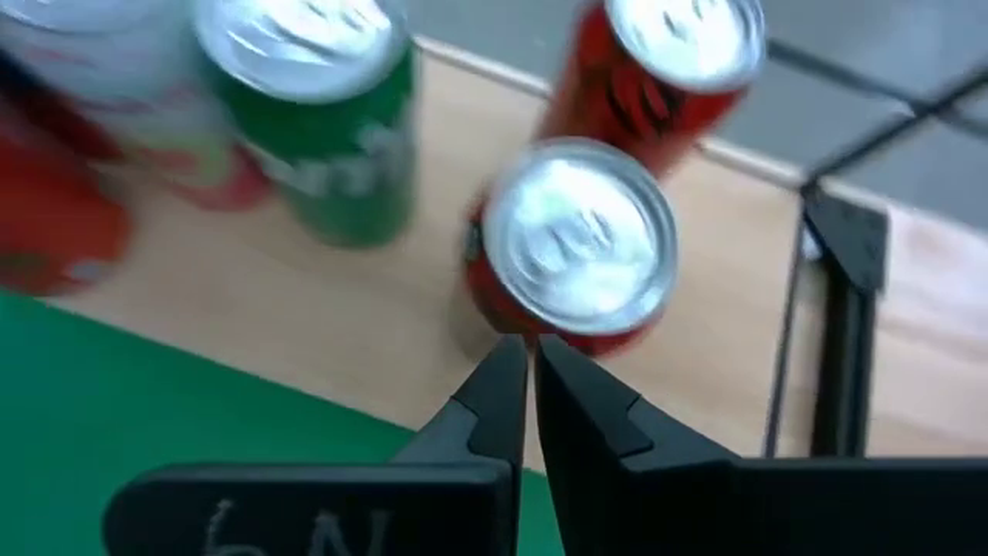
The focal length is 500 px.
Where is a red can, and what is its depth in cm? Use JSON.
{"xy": [571, 232], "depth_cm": 14.6}
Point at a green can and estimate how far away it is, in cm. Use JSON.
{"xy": [317, 107], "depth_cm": 13.7}
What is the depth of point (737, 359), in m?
0.263
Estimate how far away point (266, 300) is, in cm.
24.0
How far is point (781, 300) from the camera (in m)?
0.274
